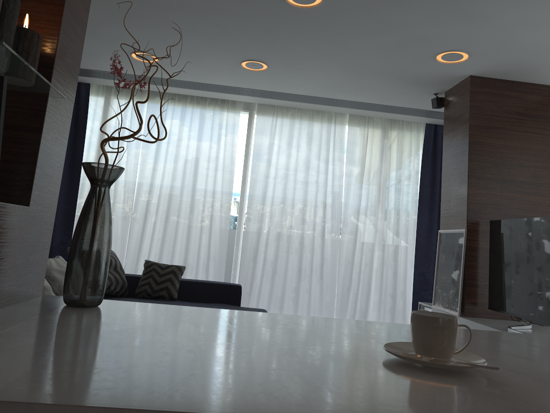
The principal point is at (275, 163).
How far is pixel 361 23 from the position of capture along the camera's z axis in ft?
11.2

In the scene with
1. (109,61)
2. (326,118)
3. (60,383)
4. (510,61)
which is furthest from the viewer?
(326,118)

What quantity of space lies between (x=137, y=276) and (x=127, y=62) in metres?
2.10

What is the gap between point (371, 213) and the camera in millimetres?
5632

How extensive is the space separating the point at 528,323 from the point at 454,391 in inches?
131

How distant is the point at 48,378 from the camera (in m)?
0.59

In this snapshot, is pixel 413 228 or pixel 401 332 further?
pixel 413 228

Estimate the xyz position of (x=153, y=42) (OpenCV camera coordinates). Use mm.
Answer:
(-1045, -1050, 4092)

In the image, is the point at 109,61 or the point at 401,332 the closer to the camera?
the point at 401,332

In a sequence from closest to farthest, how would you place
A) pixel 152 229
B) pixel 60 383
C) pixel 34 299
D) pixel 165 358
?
pixel 60 383 < pixel 165 358 < pixel 34 299 < pixel 152 229

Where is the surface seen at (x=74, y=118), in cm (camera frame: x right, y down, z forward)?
(-229, -52, 544)

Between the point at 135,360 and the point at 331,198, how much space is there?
495 centimetres

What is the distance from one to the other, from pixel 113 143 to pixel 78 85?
79cm

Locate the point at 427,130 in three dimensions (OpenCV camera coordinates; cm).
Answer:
(187, -41, 581)

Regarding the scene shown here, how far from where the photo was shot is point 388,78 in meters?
4.42

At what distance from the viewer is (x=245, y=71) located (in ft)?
15.1

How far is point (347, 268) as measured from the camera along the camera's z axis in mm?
5478

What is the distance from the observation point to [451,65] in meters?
4.00

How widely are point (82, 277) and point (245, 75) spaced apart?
4.97 metres

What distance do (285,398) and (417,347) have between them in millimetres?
367

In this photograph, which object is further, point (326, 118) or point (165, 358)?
point (326, 118)

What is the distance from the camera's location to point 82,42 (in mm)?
1319

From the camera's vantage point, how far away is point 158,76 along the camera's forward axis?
4986 mm
